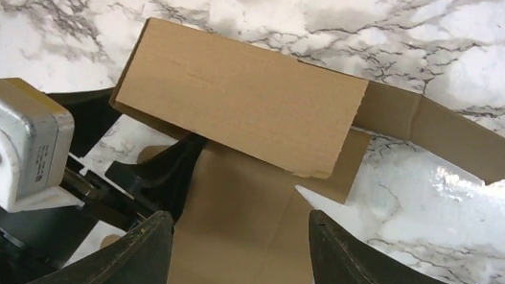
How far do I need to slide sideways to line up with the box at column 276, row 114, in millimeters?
18 mm to the right

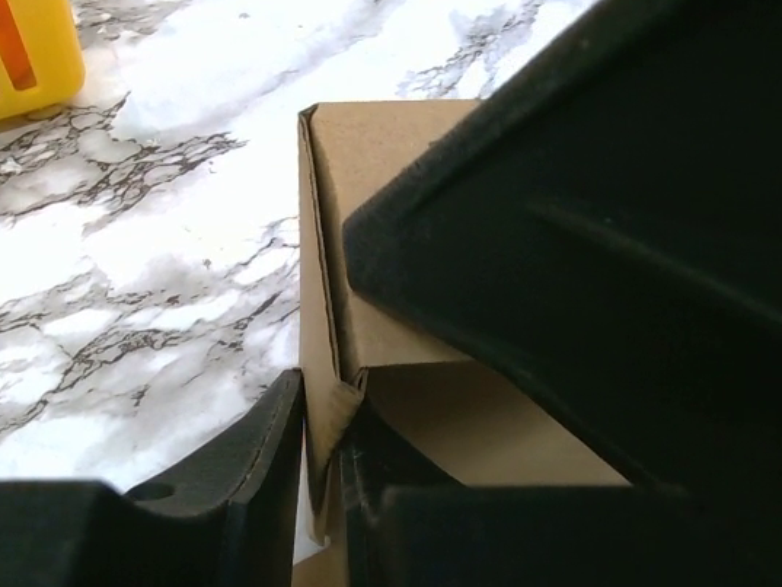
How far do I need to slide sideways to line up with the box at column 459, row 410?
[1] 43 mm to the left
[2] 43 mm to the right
2

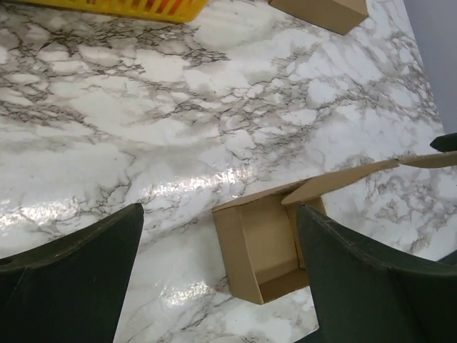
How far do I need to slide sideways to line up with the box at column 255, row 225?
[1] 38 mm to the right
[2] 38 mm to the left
1

